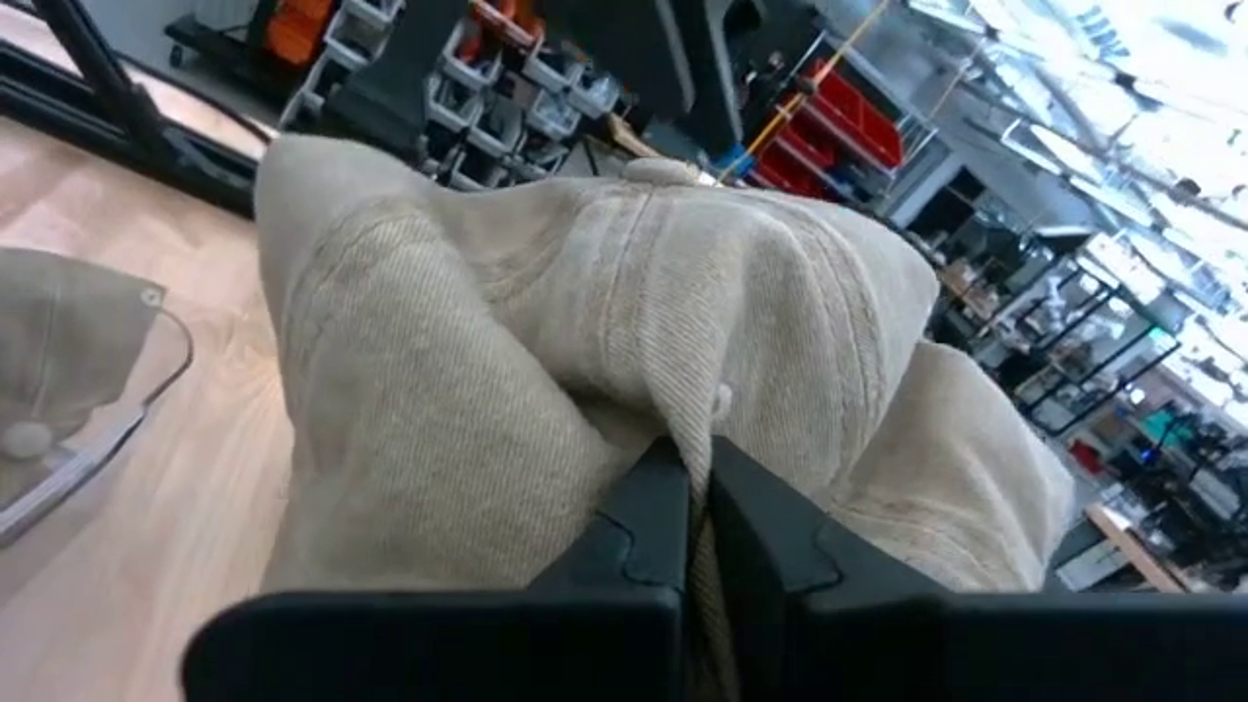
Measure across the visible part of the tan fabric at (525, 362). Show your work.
Actual size ≈ 14.9 cm
Edges: (281, 362), (970, 362)
Size in the image = 970 - 281 = 689 px
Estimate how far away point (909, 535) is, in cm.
12.7
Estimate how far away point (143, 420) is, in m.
0.368
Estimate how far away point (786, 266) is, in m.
0.119
